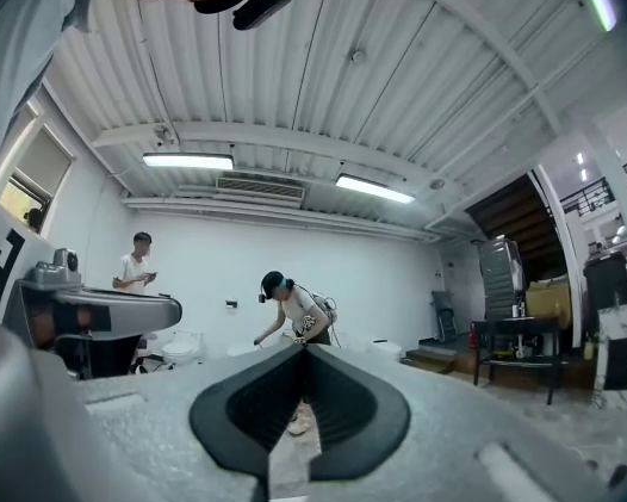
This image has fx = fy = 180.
**Locate a person and estimate the distance from the camera (m).**
x=293, y=314, 1.43 m

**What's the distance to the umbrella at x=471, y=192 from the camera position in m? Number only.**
not in frame

